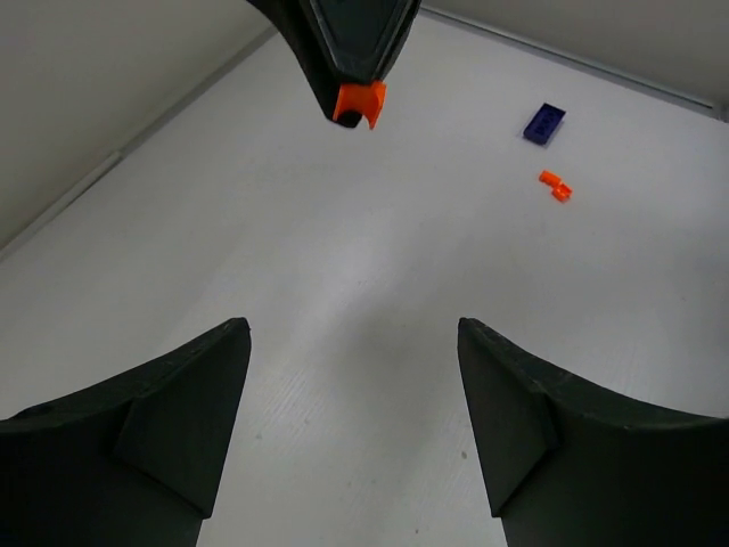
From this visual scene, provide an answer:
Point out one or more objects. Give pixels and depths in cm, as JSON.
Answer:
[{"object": "purple-blue brick", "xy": [545, 124], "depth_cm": 56.0}]

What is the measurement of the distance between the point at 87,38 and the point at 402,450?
511 mm

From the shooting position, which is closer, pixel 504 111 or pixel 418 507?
pixel 418 507

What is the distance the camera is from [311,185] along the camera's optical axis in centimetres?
51.3

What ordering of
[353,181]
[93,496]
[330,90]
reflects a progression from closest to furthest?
[93,496] < [330,90] < [353,181]

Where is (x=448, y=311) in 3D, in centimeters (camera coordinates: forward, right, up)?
(43.8, 7.9, -3.1)

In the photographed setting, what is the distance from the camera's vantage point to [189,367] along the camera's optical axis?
0.104 metres

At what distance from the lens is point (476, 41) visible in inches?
26.24

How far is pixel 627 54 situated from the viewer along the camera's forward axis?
65.4 centimetres

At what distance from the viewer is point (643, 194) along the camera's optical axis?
522 mm

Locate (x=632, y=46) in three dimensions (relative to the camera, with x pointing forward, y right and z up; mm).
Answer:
(643, 386, 341)

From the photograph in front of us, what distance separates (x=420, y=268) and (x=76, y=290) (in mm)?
345

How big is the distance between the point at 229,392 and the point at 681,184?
0.599 m

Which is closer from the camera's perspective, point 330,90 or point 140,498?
point 140,498

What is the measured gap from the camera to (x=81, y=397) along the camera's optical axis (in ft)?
0.277

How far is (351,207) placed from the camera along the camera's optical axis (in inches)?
19.62

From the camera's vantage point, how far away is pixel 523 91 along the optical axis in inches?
23.96

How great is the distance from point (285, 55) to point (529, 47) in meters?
0.372
